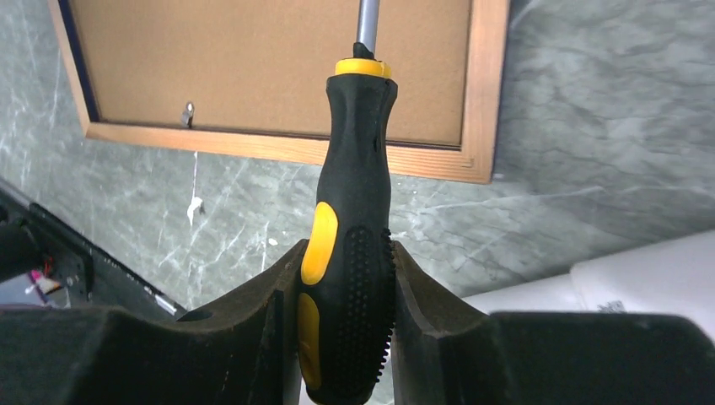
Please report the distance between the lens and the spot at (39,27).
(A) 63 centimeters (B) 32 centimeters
(B)
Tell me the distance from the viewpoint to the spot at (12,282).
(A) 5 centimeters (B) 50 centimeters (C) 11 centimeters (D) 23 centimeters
(B)
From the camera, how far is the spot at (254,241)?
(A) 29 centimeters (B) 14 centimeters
(A)
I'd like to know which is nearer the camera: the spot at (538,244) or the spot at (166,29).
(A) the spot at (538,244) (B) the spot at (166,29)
(A)
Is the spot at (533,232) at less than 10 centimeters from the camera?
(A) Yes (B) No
(B)
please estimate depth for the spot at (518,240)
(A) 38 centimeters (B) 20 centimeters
(B)
